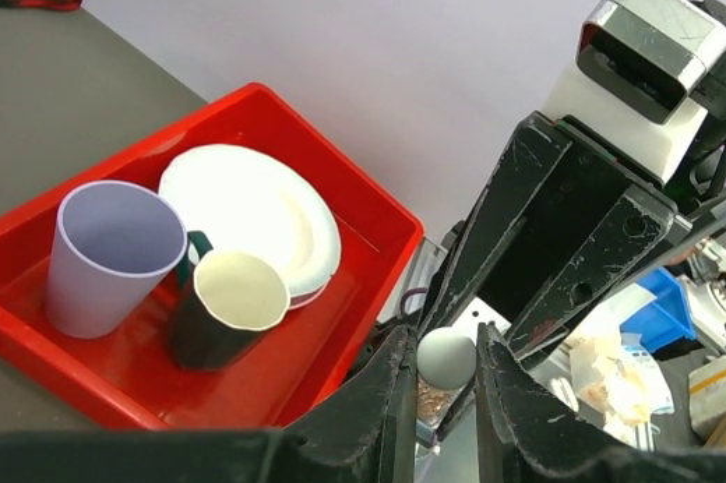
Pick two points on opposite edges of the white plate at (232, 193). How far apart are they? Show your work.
Physical size: about 20.8 cm
Edges: (182, 155), (335, 271)
Size in pixels = sqrt((335 - 182)^2 + (271 - 155)^2) = 192 px
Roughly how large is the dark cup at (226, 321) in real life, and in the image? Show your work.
Physical size: about 10.9 cm
Edges: (216, 368), (243, 251)
Size in pixels = sqrt((243 - 216)^2 + (368 - 251)^2) = 120 px
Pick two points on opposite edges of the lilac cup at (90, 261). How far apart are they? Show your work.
Physical size: about 12.9 cm
Edges: (45, 308), (157, 195)
Size in pixels = sqrt((157 - 45)^2 + (308 - 195)^2) = 159 px
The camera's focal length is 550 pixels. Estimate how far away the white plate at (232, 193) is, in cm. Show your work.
Distance = focal length * physical size / size in pixels = 550 * 20.8 / 192 = 59.6 cm
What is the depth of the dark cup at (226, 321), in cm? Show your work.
Distance = focal length * physical size / size in pixels = 550 * 10.9 / 120 = 50.0 cm
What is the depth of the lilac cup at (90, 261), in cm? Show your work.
Distance = focal length * physical size / size in pixels = 550 * 12.9 / 159 = 44.6 cm
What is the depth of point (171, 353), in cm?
49.9
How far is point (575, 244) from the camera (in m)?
0.232
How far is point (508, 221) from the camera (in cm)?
21.7
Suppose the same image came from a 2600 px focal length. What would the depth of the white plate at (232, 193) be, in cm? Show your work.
Distance = focal length * physical size / size in pixels = 2600 * 20.8 / 192 = 281.7 cm
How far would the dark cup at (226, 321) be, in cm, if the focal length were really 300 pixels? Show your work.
Distance = focal length * physical size / size in pixels = 300 * 10.9 / 120 = 27.2 cm
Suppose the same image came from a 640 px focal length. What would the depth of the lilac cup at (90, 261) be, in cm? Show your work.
Distance = focal length * physical size / size in pixels = 640 * 12.9 / 159 = 51.9 cm
